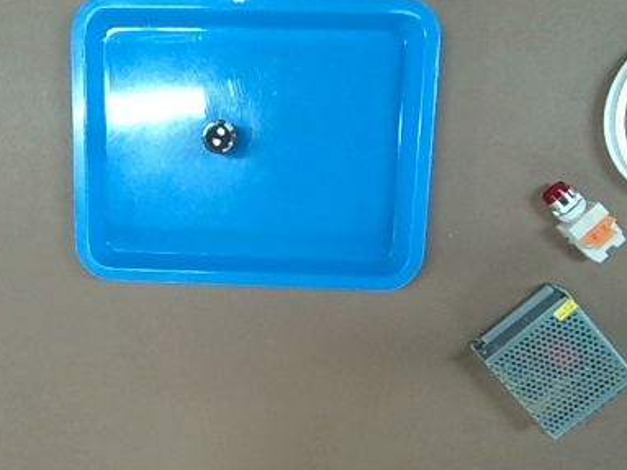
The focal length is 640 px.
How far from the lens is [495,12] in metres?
0.62

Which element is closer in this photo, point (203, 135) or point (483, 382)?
point (203, 135)

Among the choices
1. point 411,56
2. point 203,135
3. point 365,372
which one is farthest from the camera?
point 365,372

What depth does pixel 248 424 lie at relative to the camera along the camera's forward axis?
2.142 ft

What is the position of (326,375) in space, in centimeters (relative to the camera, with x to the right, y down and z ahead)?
(1.3, 14.6, 65.2)

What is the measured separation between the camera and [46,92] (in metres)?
0.60

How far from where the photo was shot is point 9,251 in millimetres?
618

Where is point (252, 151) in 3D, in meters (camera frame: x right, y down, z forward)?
(-0.060, -0.080, 0.622)

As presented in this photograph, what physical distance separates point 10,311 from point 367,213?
0.38m

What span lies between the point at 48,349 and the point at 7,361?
0.155ft

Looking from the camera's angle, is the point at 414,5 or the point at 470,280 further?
the point at 470,280

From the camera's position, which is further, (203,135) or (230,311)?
(230,311)

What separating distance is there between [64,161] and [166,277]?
0.507 feet

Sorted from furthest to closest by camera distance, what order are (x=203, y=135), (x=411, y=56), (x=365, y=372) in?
(x=365, y=372) > (x=411, y=56) > (x=203, y=135)

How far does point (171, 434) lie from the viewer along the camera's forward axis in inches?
25.56

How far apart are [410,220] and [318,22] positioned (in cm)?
20.1

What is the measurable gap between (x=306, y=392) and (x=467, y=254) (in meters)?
0.21

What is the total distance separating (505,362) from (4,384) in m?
0.51

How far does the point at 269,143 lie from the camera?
622 millimetres

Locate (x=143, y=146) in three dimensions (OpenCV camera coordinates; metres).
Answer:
(-0.167, -0.086, 0.615)

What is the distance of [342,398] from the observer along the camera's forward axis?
655 millimetres

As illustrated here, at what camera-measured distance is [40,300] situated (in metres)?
0.63

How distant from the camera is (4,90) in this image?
0.60 m
